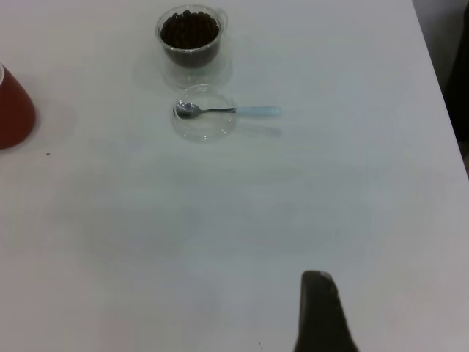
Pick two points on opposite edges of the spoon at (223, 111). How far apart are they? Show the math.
Actual size ≈ 13.6 cm
Edges: (176, 108), (278, 115)
Size in pixels = √((278 − 176)² + (115 − 108)²) = 102 px
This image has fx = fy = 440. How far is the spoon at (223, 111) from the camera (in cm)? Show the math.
Depth = focal length × actual size / size in pixels = 440 × 13.6 / 102 = 58.7 cm
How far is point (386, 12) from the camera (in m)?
0.674
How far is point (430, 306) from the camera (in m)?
0.454
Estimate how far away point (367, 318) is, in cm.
45.1
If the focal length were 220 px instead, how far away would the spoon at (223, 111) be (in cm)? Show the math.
Depth = focal length × actual size / size in pixels = 220 × 13.6 / 102 = 29.3 cm
